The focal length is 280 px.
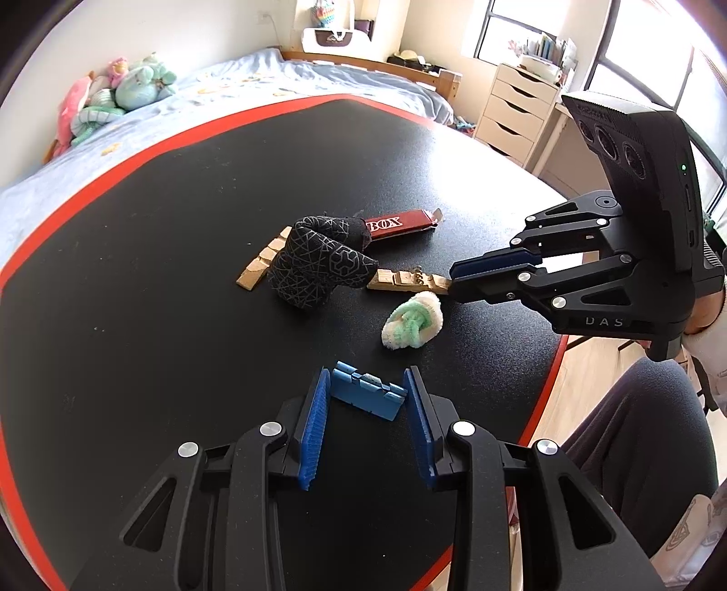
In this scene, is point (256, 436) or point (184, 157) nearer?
point (256, 436)

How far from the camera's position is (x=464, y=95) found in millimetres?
1561

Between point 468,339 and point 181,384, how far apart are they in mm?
163

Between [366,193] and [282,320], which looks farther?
[366,193]

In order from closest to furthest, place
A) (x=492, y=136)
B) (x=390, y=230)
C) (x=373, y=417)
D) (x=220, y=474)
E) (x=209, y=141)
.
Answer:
(x=220, y=474) → (x=373, y=417) → (x=390, y=230) → (x=209, y=141) → (x=492, y=136)

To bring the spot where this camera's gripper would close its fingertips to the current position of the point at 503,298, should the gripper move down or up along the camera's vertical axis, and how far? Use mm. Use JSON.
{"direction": "up", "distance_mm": 40}

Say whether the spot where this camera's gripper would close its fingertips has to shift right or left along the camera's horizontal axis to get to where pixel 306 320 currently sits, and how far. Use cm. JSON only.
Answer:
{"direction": "left", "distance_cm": 3.3}

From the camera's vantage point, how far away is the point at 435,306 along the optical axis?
143mm

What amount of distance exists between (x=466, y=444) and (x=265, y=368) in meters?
0.102

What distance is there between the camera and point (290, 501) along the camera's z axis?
0.098 metres

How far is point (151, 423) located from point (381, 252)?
0.177m

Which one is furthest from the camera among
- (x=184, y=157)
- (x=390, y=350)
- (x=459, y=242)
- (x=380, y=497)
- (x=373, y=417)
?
(x=184, y=157)

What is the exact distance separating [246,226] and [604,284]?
226 millimetres

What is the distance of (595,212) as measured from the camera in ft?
0.417

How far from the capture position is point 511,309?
0.586 feet

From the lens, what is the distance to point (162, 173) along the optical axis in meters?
0.220

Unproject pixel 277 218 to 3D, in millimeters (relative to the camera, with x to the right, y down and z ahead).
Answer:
(-67, -67, 194)

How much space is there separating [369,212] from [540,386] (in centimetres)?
17.7

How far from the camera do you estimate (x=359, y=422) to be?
12.4 centimetres

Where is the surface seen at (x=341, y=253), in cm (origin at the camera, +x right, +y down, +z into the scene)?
(-1.1, -2.4, 12.1)

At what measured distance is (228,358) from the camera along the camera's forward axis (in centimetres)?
13.1

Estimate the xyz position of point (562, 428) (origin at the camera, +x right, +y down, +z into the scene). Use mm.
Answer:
(553, 340, 597)

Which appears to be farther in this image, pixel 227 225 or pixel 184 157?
pixel 184 157

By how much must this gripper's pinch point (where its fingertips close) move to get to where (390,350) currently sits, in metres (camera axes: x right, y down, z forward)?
(0.013, -0.012, 0.018)

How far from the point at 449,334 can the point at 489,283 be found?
0.125 feet

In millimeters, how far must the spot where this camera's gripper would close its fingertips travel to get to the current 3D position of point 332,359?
22

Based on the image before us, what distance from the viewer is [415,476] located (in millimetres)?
112
